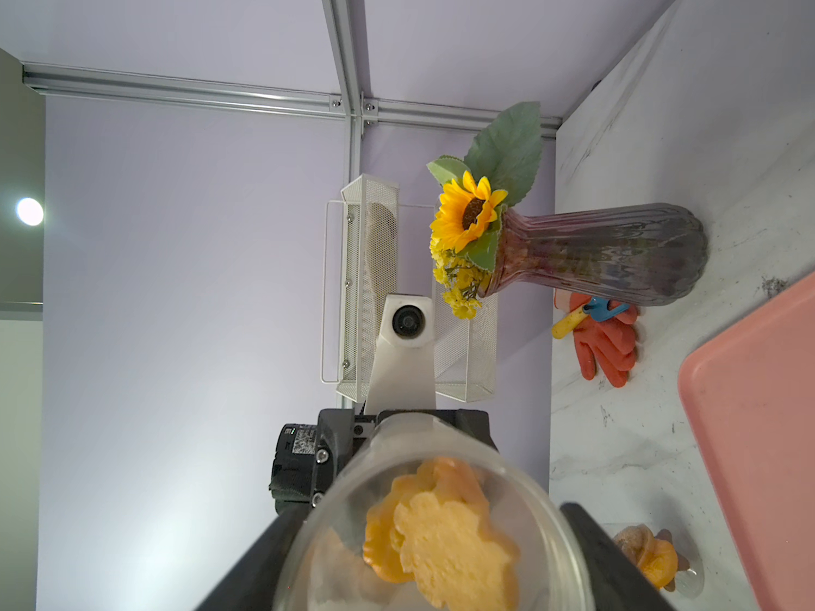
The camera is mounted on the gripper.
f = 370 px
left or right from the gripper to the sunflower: right
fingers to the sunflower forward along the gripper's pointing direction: 11.4 inches
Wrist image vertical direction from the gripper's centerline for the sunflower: up
